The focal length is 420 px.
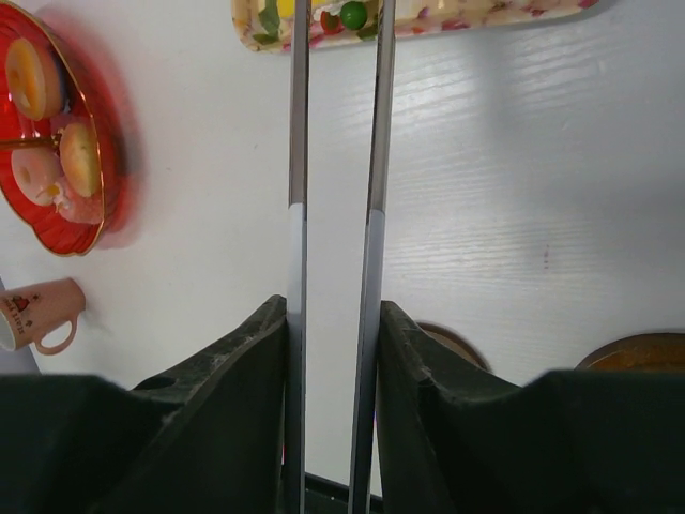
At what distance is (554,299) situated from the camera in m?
0.228

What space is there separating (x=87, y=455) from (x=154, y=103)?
1.213 ft

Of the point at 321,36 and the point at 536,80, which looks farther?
the point at 321,36

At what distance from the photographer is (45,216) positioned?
471 millimetres

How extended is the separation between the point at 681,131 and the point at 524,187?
0.066m

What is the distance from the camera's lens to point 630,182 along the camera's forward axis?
193 millimetres

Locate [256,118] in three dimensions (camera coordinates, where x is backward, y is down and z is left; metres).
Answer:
(-0.297, -0.096, 0.059)

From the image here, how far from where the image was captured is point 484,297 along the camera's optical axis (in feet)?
0.817

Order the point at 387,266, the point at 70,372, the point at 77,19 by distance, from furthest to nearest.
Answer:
the point at 70,372
the point at 77,19
the point at 387,266

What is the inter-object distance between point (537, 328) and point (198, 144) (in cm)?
27.9

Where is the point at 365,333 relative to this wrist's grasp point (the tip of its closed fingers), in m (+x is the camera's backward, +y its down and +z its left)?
(0.034, 0.003, -0.010)

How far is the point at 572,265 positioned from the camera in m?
0.218

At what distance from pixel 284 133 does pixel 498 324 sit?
187mm

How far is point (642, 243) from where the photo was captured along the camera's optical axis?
0.198 meters

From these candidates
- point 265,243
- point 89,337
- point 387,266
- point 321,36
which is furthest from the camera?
point 89,337

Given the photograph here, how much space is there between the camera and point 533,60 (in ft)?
0.650

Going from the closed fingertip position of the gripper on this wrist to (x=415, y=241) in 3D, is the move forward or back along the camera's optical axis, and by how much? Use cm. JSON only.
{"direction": "forward", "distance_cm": 11.2}

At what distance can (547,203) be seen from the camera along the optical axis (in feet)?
0.705

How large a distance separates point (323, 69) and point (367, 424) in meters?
0.216

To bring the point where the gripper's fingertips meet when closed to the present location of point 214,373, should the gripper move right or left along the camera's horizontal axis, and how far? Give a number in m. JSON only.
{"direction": "left", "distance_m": 0.020}

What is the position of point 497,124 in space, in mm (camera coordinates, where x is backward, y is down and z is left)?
(-215, -66, -81)

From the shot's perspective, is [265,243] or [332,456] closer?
[265,243]

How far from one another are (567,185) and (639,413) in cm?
20.2

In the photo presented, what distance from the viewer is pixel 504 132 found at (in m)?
0.215

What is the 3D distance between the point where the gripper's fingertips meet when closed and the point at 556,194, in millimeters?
137

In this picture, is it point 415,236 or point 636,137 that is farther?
point 415,236

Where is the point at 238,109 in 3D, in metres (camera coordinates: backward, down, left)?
(-0.303, -0.104, 0.074)
